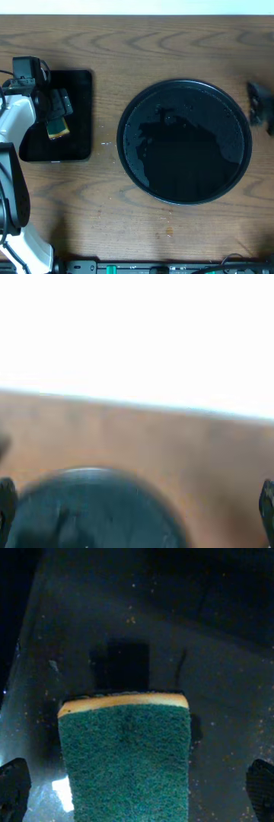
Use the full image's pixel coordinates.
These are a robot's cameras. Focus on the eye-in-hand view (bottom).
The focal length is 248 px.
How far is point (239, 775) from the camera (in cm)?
13.7
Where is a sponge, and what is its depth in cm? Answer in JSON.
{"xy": [125, 753], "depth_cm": 9.5}
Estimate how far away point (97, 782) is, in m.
0.095
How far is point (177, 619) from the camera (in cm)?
12.5
